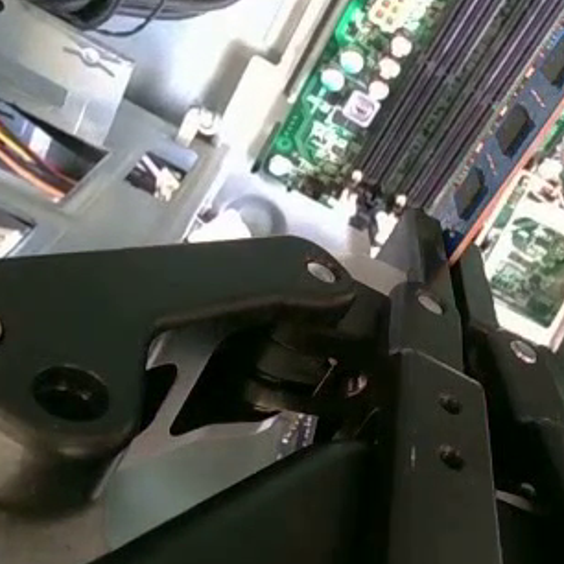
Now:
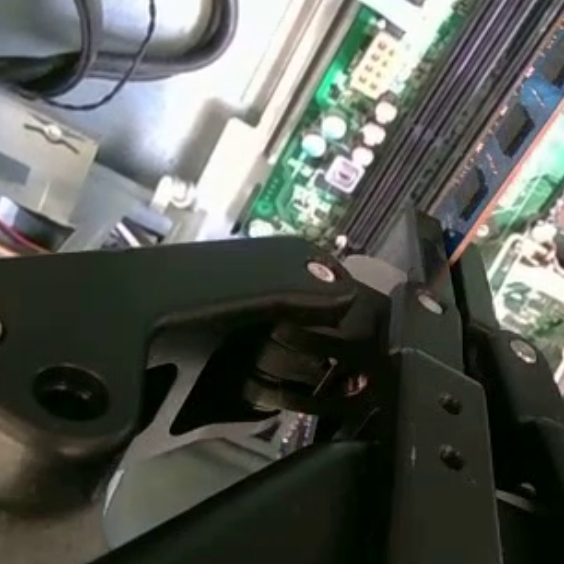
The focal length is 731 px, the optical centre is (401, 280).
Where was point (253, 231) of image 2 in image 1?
[273, 167]
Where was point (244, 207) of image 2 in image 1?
[264, 144]
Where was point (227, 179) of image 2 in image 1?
[249, 117]
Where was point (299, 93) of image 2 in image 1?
[319, 31]
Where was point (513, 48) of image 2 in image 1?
out of view
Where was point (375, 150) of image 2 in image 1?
[390, 84]
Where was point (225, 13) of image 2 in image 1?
out of view
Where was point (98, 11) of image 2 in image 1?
out of view
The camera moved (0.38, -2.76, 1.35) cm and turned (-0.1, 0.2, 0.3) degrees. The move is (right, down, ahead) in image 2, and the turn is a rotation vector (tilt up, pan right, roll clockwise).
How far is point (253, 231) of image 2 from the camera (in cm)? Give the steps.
Match in image 1: (273, 167)
Lens distortion: small
Without the rotation = (273, 167) rotated by (0.1, -0.2, -0.3) degrees = (270, 166)
Disparity in y = 166 − 231 = -65 px
Pixels from centre = 166 − 280 = -114 px
Depth = (focal length × move down − pixels from centre × move ahead) / disparity = (731 × (-2.76) − (-114) × 1.35) / (-65) = (-2017.56 − (-153.9)) / (-65) = -1863.66 / (-65) = 28.7 cm
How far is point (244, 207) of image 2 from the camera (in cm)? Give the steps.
Match in image 1: (264, 144)
Lens distortion: small
Without the rotation = (264, 144) rotated by (0.1, -0.2, -0.3) degrees = (261, 143)
Disparity in y = 143 − 207 = -64 px
Pixels from centre = 143 − 280 = -137 px
Depth = (focal length × move down − pixels from centre × move ahead) / disparity = (731 × (-2.76) − (-137) × 1.35) / (-64) = (-2017.56 − (-184.95)) / (-64) = -1832.61 / (-64) = 28.6 cm
